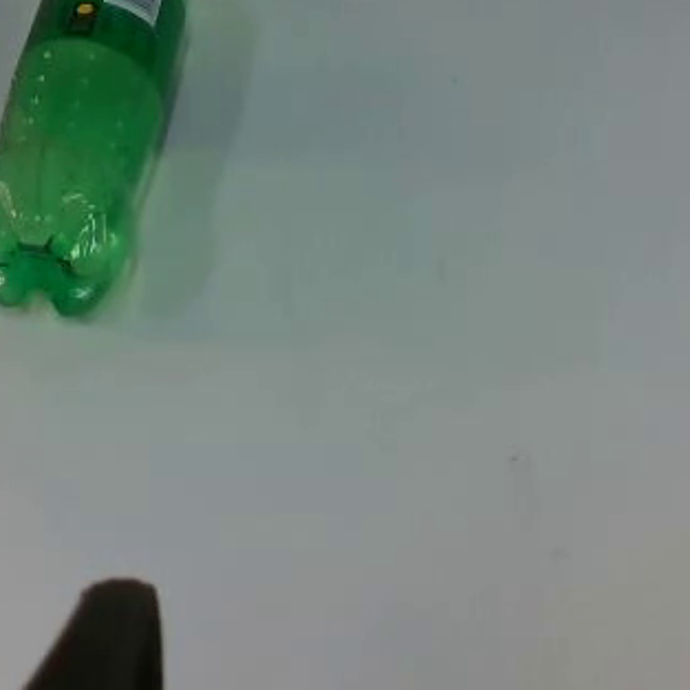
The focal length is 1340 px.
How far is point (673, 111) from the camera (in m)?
0.57
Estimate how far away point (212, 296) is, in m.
0.51
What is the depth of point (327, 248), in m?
0.53
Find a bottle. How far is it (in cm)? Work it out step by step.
Position in the image: (51, 201)
Opposite edges: (17, 73), (166, 112)
Apparent span = √((166 - 17)² + (112 - 73)²) = 154 px
True span ≈ 6.1 cm
Distance = focal length × true span / apparent span = 1340 × 6.1 / 154 = 53.1 cm
